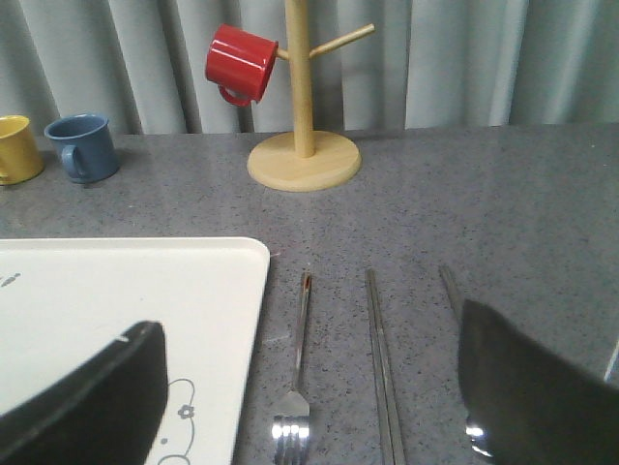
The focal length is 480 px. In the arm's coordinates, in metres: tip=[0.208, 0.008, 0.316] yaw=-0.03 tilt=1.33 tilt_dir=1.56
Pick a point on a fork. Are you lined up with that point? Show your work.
Fork: at (291, 418)
Spot straight below the gripper: below the picture
Offset right in the picture: about -0.034 m
Offset up in the picture: about 0.116 m
Picture right, in the arm's axes = (cos(yaw), sin(yaw)) = (cos(-0.03), sin(-0.03)) = (1.000, -0.030)
Picture up, in the arm's axes = (-sin(yaw), cos(yaw)) = (0.030, 1.000)
Move = offset right * picture right + offset up * picture up = -0.034 * (1.000, -0.030) + 0.116 * (0.030, 1.000) = (-0.031, 0.117) m
New position = tip + move = (0.208, 0.008) + (-0.031, 0.117) = (0.177, 0.125) m
Length of the move = sqrt((-0.031)^2 + 0.117^2) = 0.121 m
Lined up (within 0.02 m)? 0.121 >= 0.02, so no
